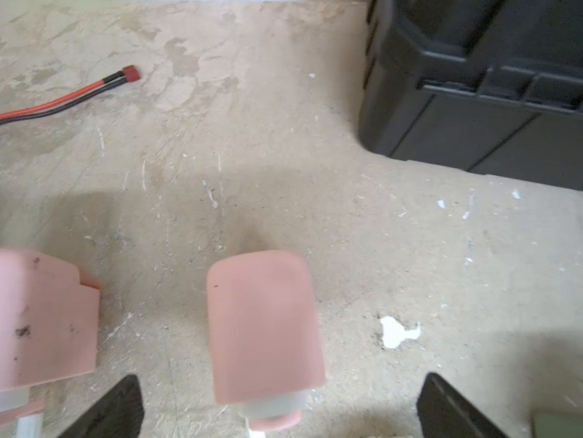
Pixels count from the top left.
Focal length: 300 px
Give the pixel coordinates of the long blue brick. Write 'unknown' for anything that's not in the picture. unknown
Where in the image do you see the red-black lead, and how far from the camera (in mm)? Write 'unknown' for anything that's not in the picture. (26, 114), 248 mm
